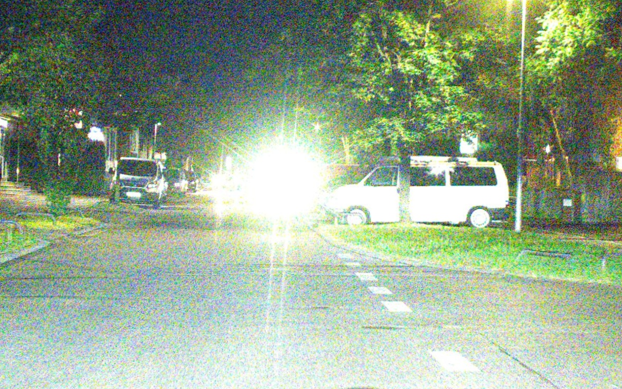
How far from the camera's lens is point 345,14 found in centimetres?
4488

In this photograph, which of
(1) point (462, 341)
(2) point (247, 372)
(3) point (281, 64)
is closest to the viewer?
(2) point (247, 372)

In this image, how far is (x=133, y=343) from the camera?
15.8m

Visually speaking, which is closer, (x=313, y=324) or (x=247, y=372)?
(x=247, y=372)

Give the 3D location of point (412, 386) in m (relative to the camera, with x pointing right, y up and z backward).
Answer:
(0.73, -1.36, -12.95)

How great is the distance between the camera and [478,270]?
28.0m

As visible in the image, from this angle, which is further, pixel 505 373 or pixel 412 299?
pixel 412 299

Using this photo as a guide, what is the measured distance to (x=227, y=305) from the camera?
20314mm

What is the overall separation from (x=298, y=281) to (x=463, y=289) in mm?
2649

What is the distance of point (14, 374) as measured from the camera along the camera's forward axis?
43.3 ft

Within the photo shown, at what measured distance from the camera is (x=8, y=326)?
56.6 ft

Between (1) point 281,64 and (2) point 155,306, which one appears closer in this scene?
(2) point 155,306

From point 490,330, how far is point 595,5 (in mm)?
25610

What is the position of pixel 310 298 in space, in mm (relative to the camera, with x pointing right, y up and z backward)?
(-11, -1223, -21316)

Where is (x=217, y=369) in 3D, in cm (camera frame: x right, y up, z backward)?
(-71, -133, -1382)

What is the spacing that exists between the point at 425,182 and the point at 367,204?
2.34 metres

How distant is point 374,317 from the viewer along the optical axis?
19.0 metres

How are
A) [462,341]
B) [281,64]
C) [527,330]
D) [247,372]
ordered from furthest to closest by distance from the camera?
[281,64], [527,330], [462,341], [247,372]

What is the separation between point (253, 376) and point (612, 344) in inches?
172

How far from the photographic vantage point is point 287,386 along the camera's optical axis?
12.8m

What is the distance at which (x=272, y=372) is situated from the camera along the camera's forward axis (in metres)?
13.7

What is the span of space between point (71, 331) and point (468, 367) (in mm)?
4438

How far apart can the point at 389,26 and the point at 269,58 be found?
374cm
